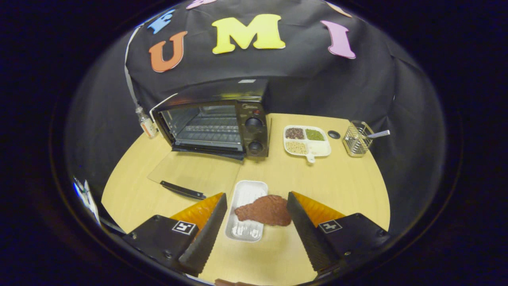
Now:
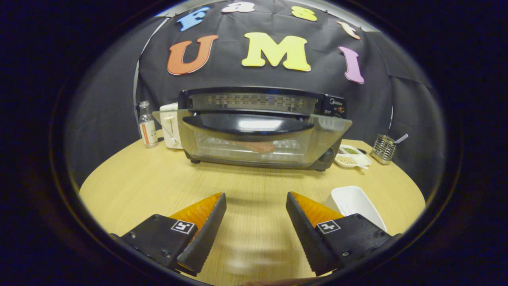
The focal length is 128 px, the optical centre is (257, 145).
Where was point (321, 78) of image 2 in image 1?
[298, 54]
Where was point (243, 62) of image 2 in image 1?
[213, 51]
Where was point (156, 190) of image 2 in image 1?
[156, 170]
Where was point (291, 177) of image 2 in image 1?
[234, 160]
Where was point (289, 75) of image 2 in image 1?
[262, 55]
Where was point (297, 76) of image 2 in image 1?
[271, 55]
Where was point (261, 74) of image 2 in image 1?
[234, 59]
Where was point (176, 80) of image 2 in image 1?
[162, 76]
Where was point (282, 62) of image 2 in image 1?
[253, 44]
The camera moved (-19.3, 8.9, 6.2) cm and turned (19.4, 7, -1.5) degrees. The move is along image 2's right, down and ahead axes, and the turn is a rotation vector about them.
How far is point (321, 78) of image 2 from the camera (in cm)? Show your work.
In image 1: (298, 54)
Lens distortion: too large to triangulate
Estimated depth ≈ 51.6 cm
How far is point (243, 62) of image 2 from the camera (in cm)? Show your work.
In image 1: (213, 51)
Lens distortion: too large to triangulate
Estimated depth ≈ 50.0 cm
